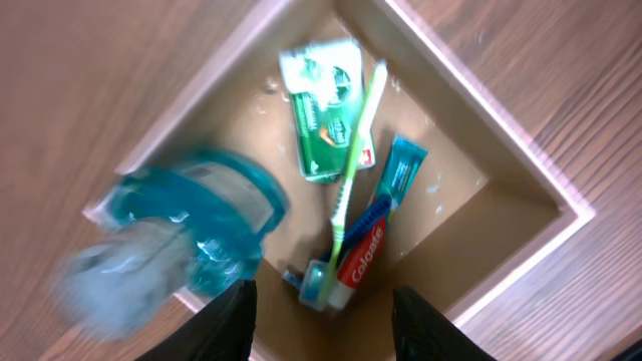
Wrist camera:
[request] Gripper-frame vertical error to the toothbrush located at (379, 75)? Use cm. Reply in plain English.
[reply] The up/down move of the end effector in its own frame that lines it up with the toothbrush located at (379, 75) is 3.6cm up.
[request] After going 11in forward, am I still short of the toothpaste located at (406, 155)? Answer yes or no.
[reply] no
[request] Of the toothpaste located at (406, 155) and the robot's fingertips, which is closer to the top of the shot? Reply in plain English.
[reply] The toothpaste located at (406, 155) is closer to the top edge than the robot's fingertips.
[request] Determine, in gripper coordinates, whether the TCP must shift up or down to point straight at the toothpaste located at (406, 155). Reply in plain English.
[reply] In the gripper's frame, pointing straight at the toothpaste located at (406, 155) requires the gripper to move down.
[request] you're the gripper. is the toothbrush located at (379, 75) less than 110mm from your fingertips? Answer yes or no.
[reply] no
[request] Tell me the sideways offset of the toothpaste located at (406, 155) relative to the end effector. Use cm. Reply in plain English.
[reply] Centering the tool tip on the toothpaste located at (406, 155) calls for a sideways translation of 6.6cm to the right.
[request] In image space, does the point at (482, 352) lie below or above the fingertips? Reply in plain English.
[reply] The point at (482, 352) appears below the fingertips in the photo.
